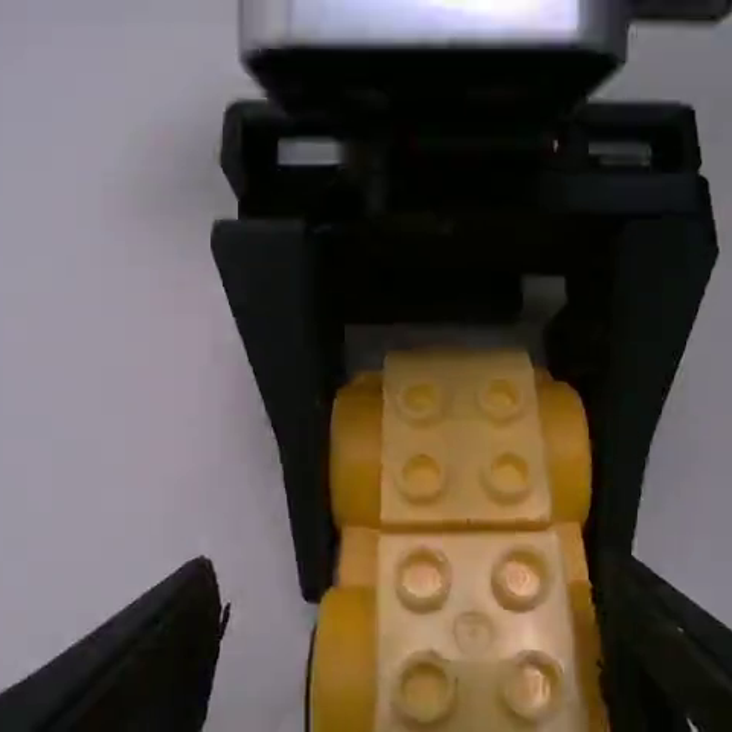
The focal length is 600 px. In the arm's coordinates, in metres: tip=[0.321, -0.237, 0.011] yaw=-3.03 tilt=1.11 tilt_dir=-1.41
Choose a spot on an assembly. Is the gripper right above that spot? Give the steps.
Assembly: pixel (462, 526)
Where the gripper would land: (412, 597)
Offset right in the picture ≈ 0.009 m
Offset up in the picture ≈ 0.012 m
Picture right, in the arm's axes = (cos(yaw), sin(yaw)) = (cos(-3.03), sin(-3.03)) = (-0.994, -0.111)
Picture up, in the arm's axes = (-sin(yaw), cos(yaw)) = (0.111, -0.994)
Move = offset right * picture right + offset up * picture up = 0.009 * (-0.994, -0.111) + 0.012 * (0.111, -0.994) = (-0.008, -0.013) m
Target = tip + move = (0.321, -0.237) + (-0.008, -0.013) = (0.313, -0.250) m
Distance to move = sqrt((-0.008)^2 + (-0.013)^2) = 0.015 m
Lined up (within 0.02 m)? 0.015 < 0.02, so yes
